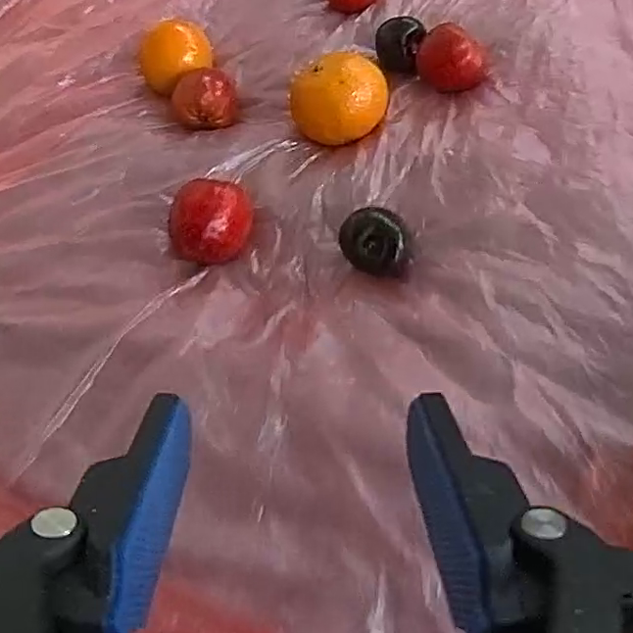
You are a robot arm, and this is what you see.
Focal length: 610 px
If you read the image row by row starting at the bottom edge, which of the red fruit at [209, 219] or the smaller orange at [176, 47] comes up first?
the red fruit
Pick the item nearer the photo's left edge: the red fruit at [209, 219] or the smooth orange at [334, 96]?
the red fruit
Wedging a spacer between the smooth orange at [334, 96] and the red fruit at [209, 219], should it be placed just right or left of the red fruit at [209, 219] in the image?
right
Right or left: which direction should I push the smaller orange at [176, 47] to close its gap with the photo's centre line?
right
